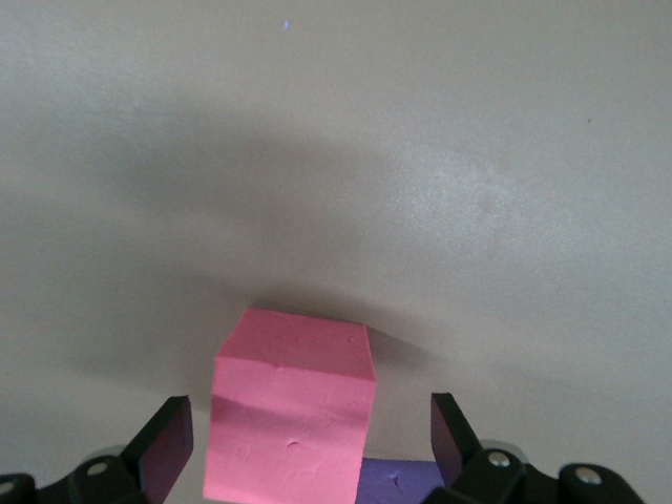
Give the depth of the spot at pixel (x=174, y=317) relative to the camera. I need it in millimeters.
203 mm
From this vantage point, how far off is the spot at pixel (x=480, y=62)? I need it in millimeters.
182 mm
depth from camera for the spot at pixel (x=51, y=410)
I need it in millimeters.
212 mm
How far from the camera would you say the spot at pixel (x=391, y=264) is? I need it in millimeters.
198 mm
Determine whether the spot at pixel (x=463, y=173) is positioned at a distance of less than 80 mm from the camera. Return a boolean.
false
